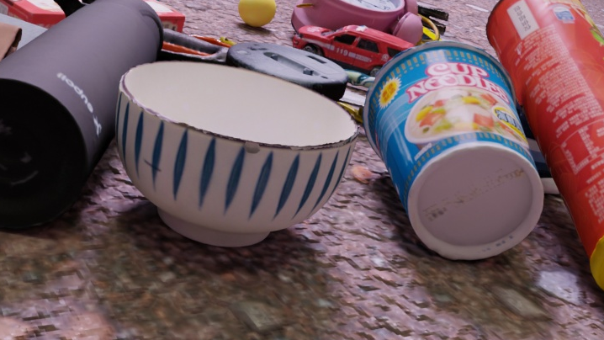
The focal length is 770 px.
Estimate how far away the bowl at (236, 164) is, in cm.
37.8
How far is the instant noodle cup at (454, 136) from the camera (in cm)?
44.3
